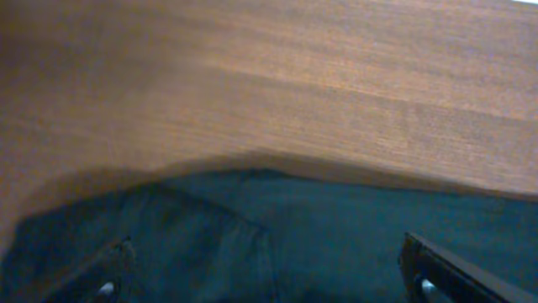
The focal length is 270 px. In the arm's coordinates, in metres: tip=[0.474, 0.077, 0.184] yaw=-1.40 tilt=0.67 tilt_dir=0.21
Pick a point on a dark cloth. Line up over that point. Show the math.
Dark cloth: at (253, 245)
Where the gripper would land: (273, 223)
Error right in the image ~ -0.019 m
Error up in the image ~ -0.020 m
Image right, in the arm's axes = (cos(yaw), sin(yaw)) = (cos(-1.40), sin(-1.40)) = (0.170, -0.985)
Image up, in the arm's axes = (-sin(yaw), cos(yaw)) = (0.985, 0.170)
Move = error right * image right + error up * image up = -0.019 * (0.170, -0.985) + (-0.020) * (0.985, 0.170) = (-0.023, 0.015) m
Target = tip + move = (0.474, 0.077) + (-0.023, 0.015) = (0.451, 0.092) m
Distance to move = sqrt((-0.023)**2 + 0.015**2) = 0.027 m
Lined up already (within 0.02 m)? 0.027 >= 0.02, so no
